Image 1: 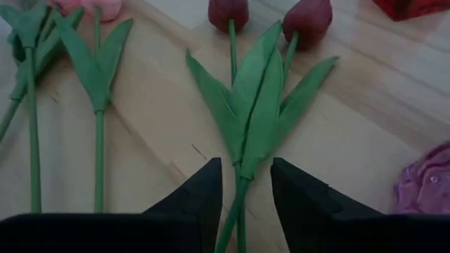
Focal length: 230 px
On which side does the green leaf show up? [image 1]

right

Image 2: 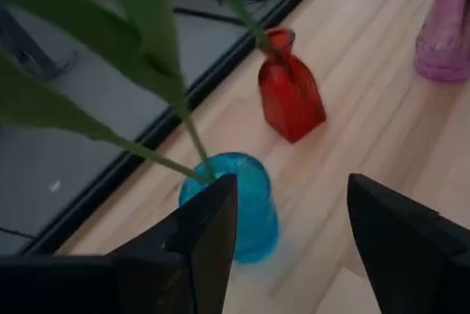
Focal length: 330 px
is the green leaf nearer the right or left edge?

left

